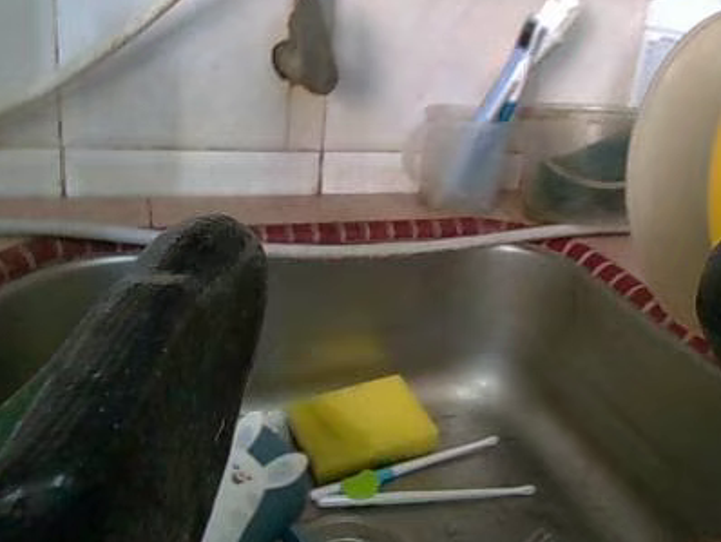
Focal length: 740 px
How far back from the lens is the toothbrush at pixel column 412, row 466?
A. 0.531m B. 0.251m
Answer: A. 0.531m
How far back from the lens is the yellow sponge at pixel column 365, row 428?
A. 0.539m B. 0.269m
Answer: A. 0.539m
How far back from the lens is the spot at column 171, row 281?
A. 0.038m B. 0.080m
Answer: B. 0.080m
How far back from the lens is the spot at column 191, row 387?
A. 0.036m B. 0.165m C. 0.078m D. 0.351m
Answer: C. 0.078m
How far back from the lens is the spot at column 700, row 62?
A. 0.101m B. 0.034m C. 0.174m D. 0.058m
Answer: C. 0.174m
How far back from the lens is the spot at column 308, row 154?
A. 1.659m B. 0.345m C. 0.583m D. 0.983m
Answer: C. 0.583m
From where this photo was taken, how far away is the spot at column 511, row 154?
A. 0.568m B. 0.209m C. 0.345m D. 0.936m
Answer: A. 0.568m
